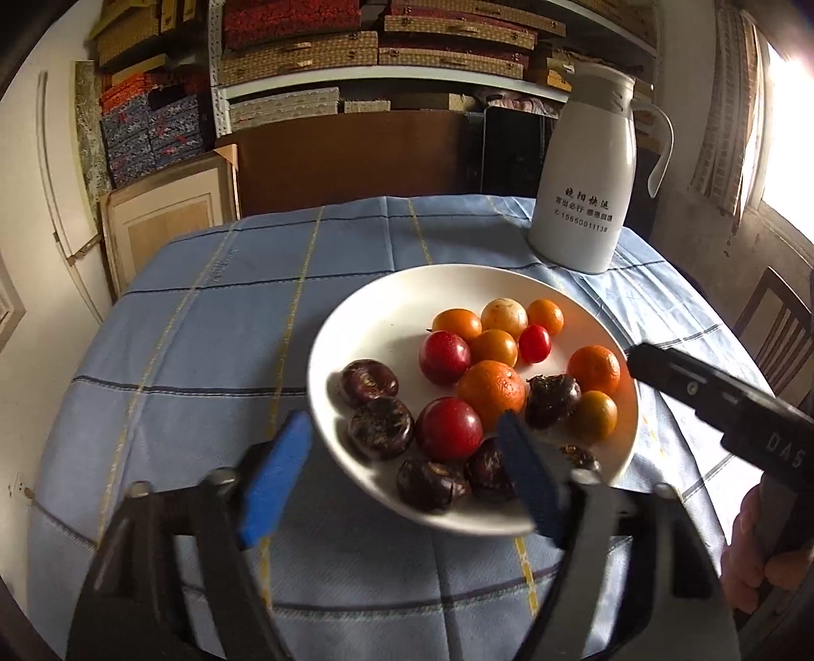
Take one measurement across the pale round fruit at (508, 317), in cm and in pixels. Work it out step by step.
True span ≈ 4.2 cm
Endpoints: (482, 309), (528, 324)
Apparent span = √((528 - 482)² + (324 - 309)²) = 48 px
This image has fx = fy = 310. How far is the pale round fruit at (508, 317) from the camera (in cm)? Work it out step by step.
Depth = focal length × true span / apparent span = 310 × 4.2 / 48 = 27.1 cm
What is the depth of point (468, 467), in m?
0.167
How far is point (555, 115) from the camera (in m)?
0.976
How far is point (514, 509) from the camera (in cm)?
15.0
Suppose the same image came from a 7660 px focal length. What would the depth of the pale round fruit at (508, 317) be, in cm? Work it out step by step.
Depth = focal length × true span / apparent span = 7660 × 4.2 / 48 = 670.2 cm
